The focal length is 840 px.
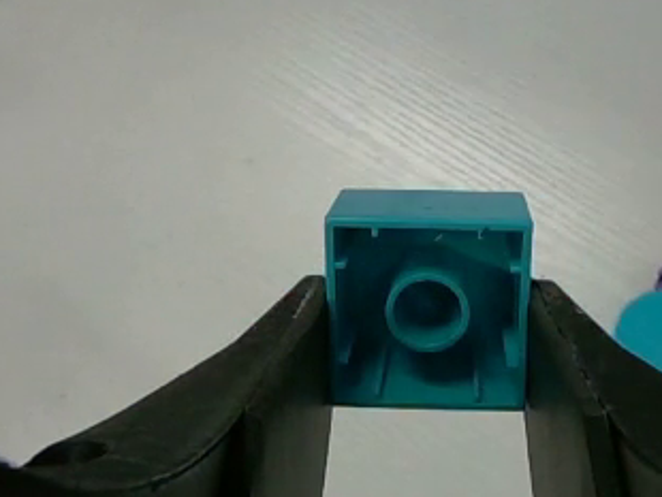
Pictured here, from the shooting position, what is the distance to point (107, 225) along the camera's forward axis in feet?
1.403

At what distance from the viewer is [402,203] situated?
0.456ft

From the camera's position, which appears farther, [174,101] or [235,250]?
[174,101]

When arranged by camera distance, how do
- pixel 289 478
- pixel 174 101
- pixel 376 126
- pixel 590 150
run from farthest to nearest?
pixel 174 101 > pixel 376 126 > pixel 590 150 > pixel 289 478

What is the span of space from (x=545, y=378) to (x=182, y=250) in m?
0.318

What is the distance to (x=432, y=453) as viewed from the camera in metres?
0.354

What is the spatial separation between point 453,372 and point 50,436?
0.312 m

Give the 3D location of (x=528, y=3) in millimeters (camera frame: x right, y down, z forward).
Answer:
(97, -121, 398)

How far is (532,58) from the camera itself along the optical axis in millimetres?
389

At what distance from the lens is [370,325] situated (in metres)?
0.141

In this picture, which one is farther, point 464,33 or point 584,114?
point 464,33

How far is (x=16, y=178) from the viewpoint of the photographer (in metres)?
0.451

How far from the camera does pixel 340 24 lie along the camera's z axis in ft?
1.390

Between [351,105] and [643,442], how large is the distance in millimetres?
347

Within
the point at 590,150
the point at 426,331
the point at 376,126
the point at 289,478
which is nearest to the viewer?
the point at 289,478

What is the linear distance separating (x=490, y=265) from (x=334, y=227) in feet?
0.085

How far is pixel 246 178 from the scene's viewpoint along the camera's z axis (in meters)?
0.414

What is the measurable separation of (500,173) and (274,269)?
11.3 cm

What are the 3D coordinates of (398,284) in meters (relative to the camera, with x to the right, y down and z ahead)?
(0.011, 0.006, 0.131)

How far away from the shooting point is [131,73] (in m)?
0.450

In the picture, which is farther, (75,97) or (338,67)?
(75,97)

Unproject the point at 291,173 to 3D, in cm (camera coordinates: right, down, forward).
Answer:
(-1.8, -3.6, 40.8)
